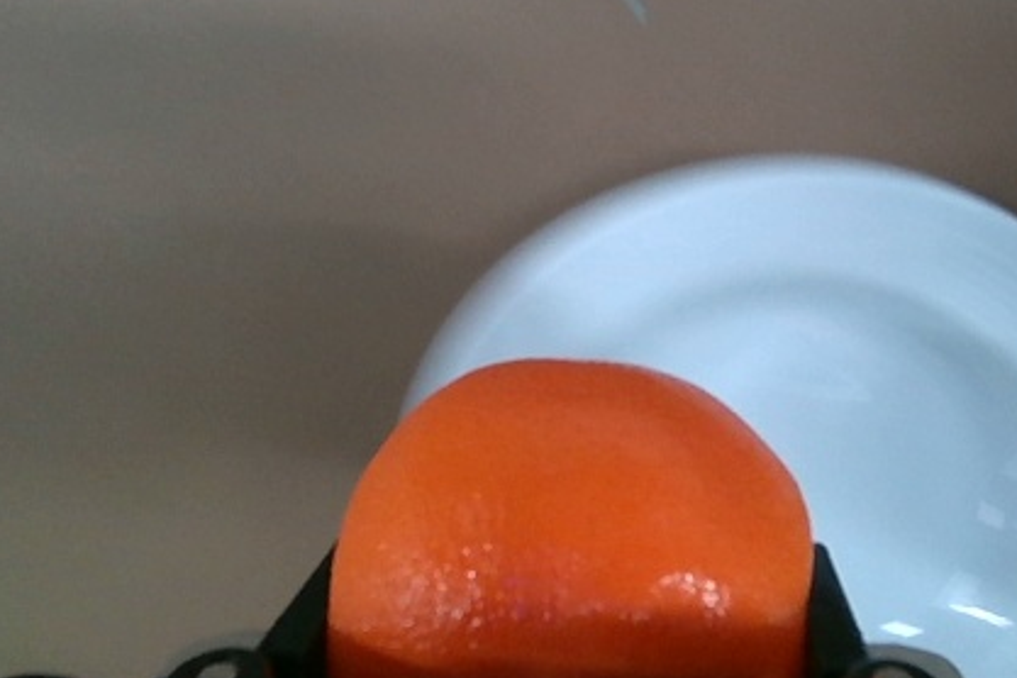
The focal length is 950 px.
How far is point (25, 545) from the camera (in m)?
0.314
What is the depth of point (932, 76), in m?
0.254
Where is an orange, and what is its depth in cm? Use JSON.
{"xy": [571, 569], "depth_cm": 11.8}
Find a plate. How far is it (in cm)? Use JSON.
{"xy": [967, 406], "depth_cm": 26.9}
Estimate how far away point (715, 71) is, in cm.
25.6
